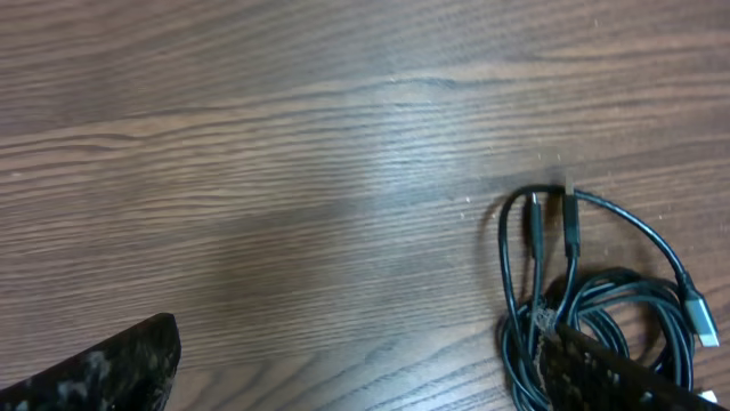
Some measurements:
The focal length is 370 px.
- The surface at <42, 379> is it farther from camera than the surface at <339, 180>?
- no
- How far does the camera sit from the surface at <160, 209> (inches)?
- The depth is 8.9 inches.
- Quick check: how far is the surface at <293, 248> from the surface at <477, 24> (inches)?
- I get 7.1 inches.
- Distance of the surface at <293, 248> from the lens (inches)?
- The depth is 9.0 inches.
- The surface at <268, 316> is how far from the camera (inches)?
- Estimated at 9.1 inches.
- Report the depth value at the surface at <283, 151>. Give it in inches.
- Around 9.0 inches.
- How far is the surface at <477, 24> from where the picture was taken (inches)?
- I'd say 9.0 inches.
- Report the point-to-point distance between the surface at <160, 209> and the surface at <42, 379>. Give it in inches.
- Around 7.1 inches, point to point.
